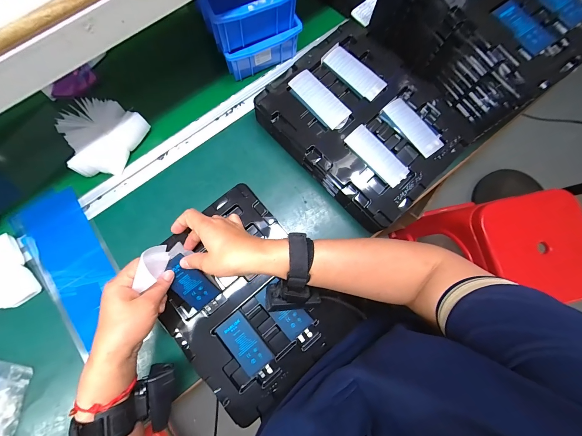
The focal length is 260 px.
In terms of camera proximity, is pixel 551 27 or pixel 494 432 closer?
pixel 494 432

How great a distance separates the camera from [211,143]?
441 millimetres

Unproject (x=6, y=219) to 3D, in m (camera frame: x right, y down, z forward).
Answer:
(-0.436, 0.002, 0.403)

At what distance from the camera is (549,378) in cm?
17.2

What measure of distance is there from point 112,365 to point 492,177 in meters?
1.372

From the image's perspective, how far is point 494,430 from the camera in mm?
163

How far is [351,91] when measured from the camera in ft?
1.338

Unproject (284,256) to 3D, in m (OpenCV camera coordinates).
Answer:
(-0.008, 0.044, 0.302)

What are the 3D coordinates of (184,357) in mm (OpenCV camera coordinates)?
(-151, 198, 372)

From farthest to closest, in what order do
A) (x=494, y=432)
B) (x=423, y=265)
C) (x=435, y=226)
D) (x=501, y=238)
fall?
(x=435, y=226), (x=501, y=238), (x=423, y=265), (x=494, y=432)

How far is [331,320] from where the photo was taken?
15.10 inches

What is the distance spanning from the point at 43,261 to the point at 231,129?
13.99 inches

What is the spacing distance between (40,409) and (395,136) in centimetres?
64.2

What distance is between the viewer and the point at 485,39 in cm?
34.2

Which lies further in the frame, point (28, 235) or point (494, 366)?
point (28, 235)

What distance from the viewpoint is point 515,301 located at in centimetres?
22.7

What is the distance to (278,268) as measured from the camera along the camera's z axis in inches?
11.89

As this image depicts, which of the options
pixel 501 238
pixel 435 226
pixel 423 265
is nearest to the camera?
pixel 423 265

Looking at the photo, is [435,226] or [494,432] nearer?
[494,432]

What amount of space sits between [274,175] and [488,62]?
330mm

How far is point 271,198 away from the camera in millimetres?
426

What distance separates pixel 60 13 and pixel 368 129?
1.179ft

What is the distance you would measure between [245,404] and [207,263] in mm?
208
